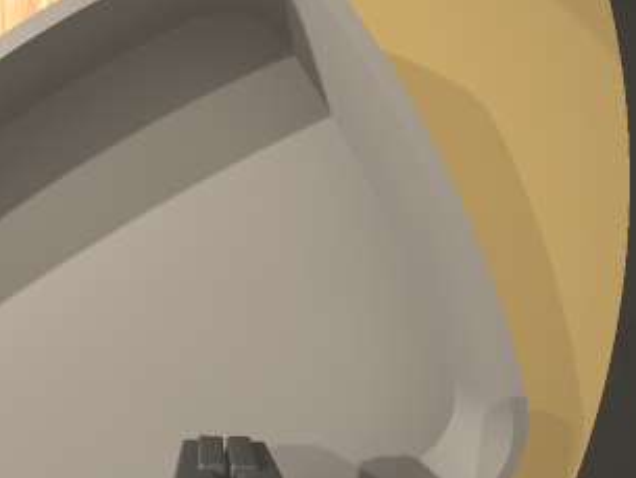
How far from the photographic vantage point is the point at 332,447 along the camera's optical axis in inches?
6.22

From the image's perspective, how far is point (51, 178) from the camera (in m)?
0.13

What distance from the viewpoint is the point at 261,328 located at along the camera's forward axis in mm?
151

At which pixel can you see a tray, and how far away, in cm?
(136, 293), 14.0 cm

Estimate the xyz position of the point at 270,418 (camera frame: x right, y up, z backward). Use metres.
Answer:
(-0.016, -0.064, -0.151)

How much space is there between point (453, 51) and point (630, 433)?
1653mm

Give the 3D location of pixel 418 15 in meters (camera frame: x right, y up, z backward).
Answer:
(0.047, 0.095, -0.176)

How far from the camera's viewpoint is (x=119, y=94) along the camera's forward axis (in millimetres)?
140

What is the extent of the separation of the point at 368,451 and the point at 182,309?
0.298 feet

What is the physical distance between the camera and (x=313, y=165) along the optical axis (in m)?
0.16

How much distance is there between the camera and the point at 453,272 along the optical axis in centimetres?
13.7

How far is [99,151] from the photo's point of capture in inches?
5.42

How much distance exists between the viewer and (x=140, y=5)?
0.12m
